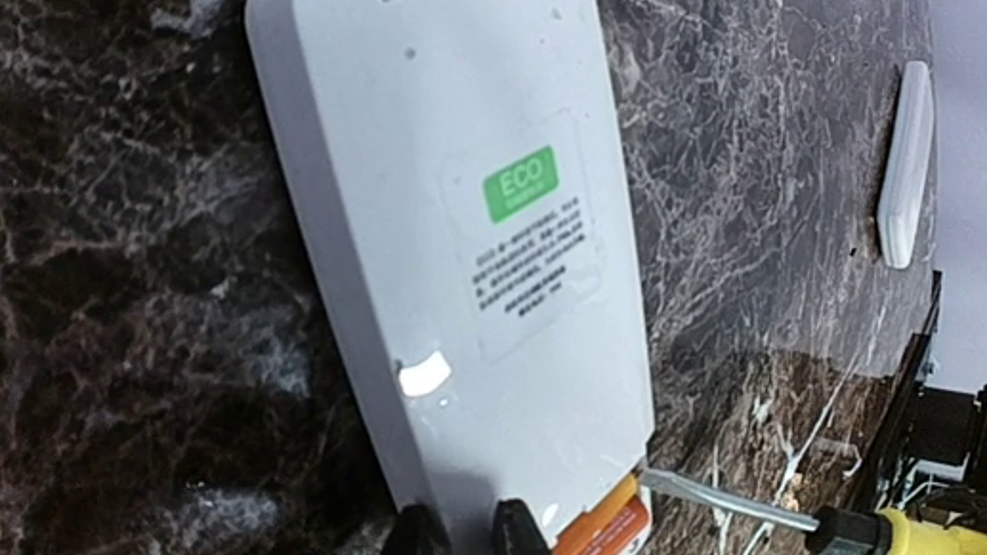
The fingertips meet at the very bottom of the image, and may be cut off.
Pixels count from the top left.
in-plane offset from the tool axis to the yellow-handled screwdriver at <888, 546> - right: 9.9 cm; down: 3.6 cm
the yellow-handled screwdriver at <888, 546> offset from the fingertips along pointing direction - 0.6 cm
